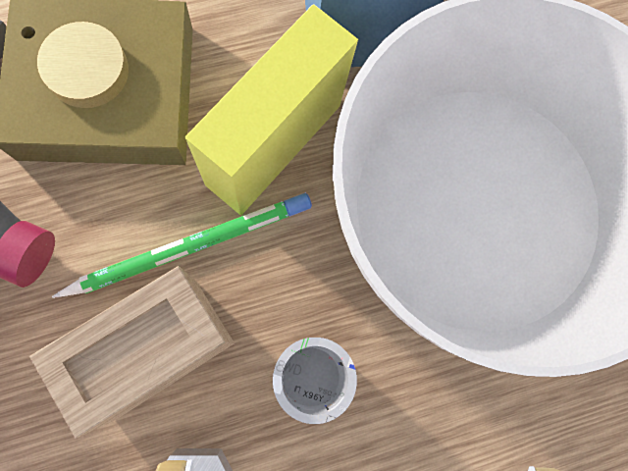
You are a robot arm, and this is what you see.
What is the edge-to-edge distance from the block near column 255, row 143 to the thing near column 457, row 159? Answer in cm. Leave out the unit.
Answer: 1
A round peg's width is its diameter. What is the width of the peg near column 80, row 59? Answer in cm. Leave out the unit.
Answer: 4
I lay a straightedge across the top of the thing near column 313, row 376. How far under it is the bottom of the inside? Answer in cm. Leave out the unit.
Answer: 3
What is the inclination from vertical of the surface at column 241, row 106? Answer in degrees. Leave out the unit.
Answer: 90
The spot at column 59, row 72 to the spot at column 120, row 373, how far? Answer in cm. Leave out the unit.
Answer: 15
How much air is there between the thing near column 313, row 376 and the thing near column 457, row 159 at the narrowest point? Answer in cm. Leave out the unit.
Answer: 3
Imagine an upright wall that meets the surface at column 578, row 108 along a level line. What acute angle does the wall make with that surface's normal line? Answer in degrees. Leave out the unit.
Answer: 72
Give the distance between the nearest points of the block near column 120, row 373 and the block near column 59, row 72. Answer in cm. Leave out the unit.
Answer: 7
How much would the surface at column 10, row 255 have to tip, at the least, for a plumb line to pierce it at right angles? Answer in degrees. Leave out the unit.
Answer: 11
